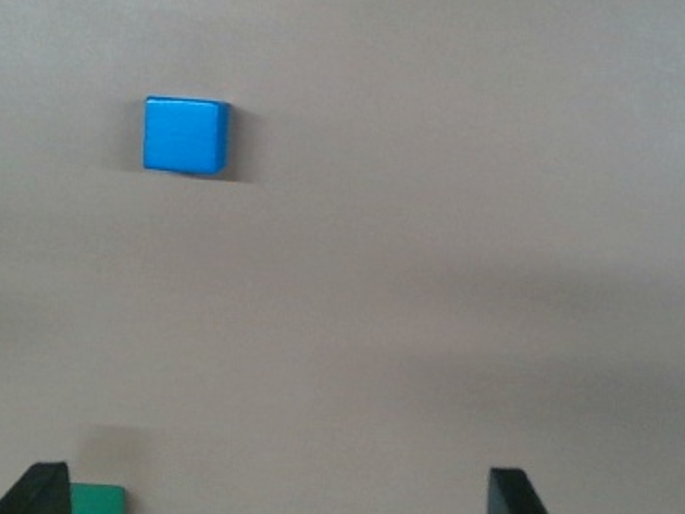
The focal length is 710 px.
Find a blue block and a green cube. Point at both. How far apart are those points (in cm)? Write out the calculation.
Blue block: pixel (188, 131), depth ≈ 48.2 cm
Green cube: pixel (98, 503), depth ≈ 55.9 cm
Gap across the image ≈ 29.7 cm
Depth gap = 55.9 - 48.2 = 7.7 cm
Total distance = sqrt(gap across the image^2 + depth gap^2) = sqrt(29.7^2 + 7.7^2) = 30.7 cm
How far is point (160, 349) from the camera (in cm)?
55.9
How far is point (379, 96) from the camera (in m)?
0.524
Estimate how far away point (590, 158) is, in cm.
53.2
